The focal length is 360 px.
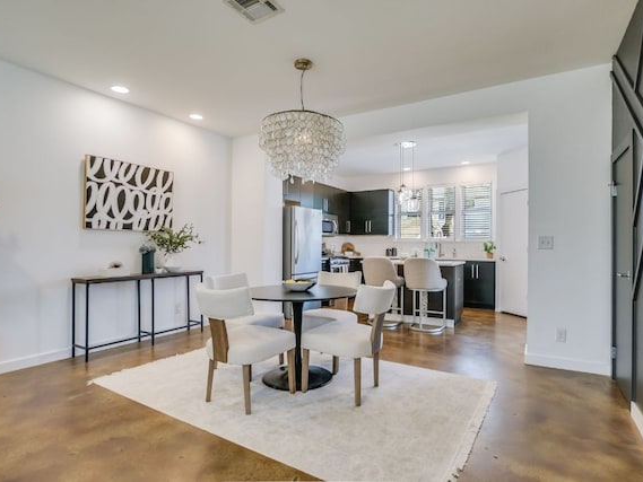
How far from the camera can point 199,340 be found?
14.0ft

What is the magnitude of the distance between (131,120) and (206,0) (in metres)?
2.33

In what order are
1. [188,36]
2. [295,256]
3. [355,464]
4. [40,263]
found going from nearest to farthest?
1. [355,464]
2. [188,36]
3. [40,263]
4. [295,256]

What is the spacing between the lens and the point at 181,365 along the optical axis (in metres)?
3.33

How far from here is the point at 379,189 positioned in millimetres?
7936

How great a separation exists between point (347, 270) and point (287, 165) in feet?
14.9

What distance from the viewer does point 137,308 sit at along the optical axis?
4.24 meters

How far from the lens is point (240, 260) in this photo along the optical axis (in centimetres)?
533

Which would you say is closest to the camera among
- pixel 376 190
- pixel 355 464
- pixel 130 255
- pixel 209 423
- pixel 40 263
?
pixel 355 464

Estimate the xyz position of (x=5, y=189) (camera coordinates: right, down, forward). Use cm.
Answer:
(-275, -45, 321)

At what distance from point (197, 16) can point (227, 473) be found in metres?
2.80

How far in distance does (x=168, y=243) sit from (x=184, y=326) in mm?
1152

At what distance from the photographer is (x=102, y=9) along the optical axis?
2447 mm

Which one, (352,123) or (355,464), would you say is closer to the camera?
(355,464)

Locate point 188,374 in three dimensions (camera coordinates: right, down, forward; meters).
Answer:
(-1.13, 1.13, 3.10)

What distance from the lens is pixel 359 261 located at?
779 cm

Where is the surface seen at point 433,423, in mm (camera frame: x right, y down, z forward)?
(697, 1139, 2244)

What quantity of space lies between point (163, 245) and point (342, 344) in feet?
8.91

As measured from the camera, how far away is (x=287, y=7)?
240 cm

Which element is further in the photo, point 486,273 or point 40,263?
point 486,273

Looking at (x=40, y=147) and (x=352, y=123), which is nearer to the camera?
(x=40, y=147)

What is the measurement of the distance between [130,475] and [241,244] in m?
3.71

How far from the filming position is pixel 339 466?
5.96 ft
